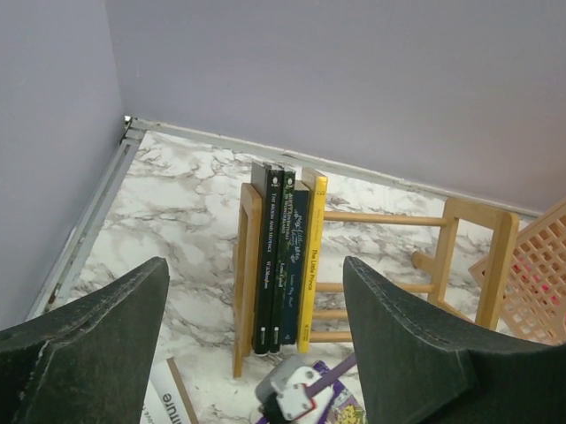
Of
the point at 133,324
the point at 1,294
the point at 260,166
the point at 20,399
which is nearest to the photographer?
the point at 20,399

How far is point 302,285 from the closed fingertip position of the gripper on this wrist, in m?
0.316

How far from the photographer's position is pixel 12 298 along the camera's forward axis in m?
0.523

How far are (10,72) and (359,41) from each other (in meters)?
0.494

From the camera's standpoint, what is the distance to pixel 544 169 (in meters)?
0.802

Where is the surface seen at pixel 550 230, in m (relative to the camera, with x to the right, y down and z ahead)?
(0.413, 0.029, 0.596)

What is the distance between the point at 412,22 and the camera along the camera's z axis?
0.592 meters

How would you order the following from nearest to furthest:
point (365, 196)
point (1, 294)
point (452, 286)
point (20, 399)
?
point (20, 399) → point (1, 294) → point (452, 286) → point (365, 196)

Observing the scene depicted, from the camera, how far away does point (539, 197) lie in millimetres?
868

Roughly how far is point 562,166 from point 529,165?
0.204ft

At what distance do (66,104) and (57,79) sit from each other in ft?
0.147

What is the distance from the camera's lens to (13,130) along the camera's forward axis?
450 mm

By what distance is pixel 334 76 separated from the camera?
684mm

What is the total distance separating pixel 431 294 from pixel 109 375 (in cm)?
65.6

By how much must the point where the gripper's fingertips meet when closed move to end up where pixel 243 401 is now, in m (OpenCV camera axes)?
(-0.045, 0.248, 0.386)

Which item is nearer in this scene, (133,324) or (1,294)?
(133,324)

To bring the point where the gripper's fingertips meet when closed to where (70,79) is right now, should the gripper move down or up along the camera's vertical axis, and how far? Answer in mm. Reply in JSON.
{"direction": "up", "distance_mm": 218}

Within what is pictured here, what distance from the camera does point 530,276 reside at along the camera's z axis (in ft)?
2.115

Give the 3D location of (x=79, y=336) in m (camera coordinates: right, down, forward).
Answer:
(-0.042, 0.026, 0.077)

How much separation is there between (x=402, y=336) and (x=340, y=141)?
751 millimetres

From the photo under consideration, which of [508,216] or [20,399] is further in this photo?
[508,216]

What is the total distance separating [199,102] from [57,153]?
29.3 centimetres

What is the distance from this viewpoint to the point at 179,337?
1.853 ft

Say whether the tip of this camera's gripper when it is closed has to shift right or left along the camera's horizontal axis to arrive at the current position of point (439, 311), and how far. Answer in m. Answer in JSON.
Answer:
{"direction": "right", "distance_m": 0.049}

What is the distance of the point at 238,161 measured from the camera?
2.585 ft

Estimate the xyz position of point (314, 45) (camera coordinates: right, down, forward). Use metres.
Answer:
(0.052, -0.278, 0.641)

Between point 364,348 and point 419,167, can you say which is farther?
point 419,167
